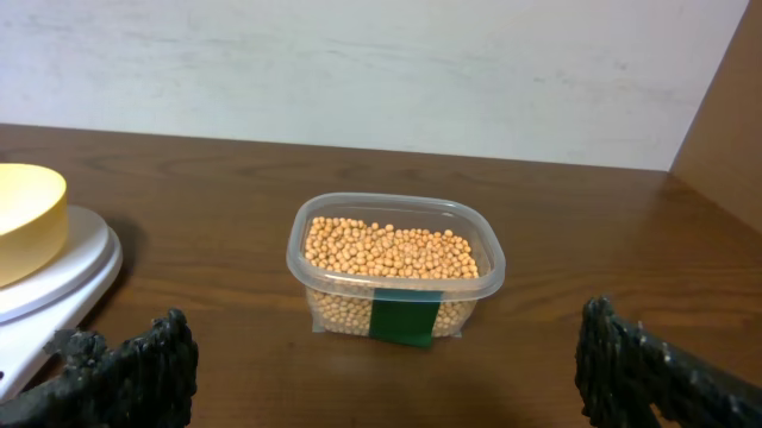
Input: Sweeping a sheet leftward across the whole view, which ends up covered first: the green label at (403,320) or the yellow scoop at (32,186)?
Output: the green label
Input: To move the view from the green label at (403,320) over to the yellow scoop at (32,186), should the camera pan right or left?
Output: left
